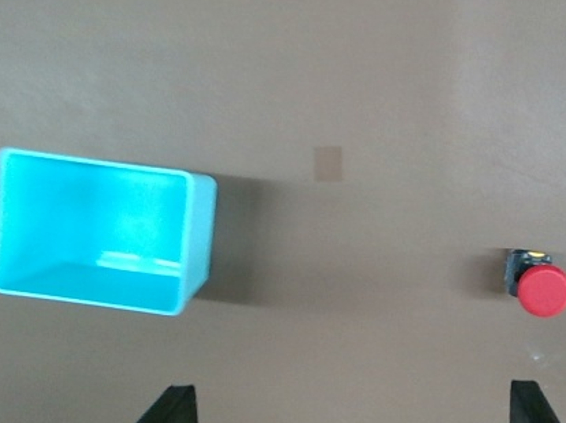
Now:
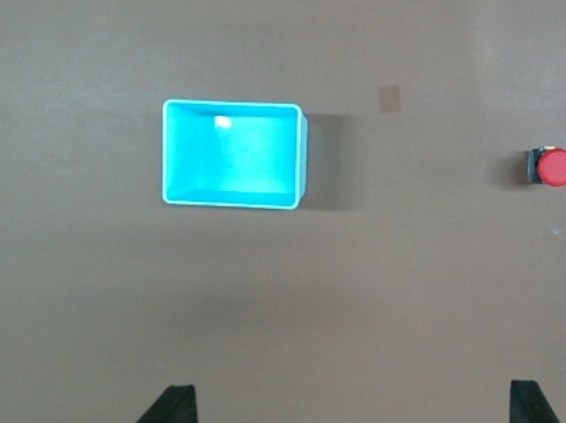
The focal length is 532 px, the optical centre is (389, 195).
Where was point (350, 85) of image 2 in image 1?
[277, 140]
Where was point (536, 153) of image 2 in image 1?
[518, 259]
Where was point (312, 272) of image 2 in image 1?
[208, 383]
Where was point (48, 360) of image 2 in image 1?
out of view
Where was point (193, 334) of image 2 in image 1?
out of view
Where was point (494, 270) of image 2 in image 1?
[450, 401]
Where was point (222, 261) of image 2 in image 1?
[88, 358]
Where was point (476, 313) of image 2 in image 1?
out of view
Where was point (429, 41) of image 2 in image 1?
[388, 91]
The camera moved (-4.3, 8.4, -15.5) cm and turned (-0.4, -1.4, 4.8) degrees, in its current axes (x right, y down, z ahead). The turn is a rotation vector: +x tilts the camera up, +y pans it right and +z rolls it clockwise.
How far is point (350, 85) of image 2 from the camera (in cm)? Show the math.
In image 1: (277, 140)
Lens distortion: small
Without the rotation = (277, 140) rotated by (0.4, 1.4, -4.8) degrees = (286, 146)
Parallax in x = 286 - 350 = -64 px
Pixels from centre = 286 - 389 = -103 px
Depth = (focal length × move right - pixels from centre × move ahead) / parallax = (532 × (-4.3) - (-103) × (-15.5)) / (-64) = (-2287.6 - 1596.5) / (-64) = -3884.1 / (-64) = 60.7 cm
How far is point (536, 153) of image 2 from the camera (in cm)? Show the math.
In image 1: (518, 259)
Lens distortion: small
Without the rotation = (518, 259) rotated by (0.4, 1.4, -4.8) degrees = (537, 244)
Parallax in y = 244 - 153 = 91 px
Pixels from centre = 244 - 195 = 49 px
Depth = (focal length × move down - pixels from centre × move ahead) / parallax = (532 × 8.4 - 49 × (-15.5)) / 91 = (4468.8 - (-759.5)) / 91 = 5228.3 / 91 = 57.5 cm
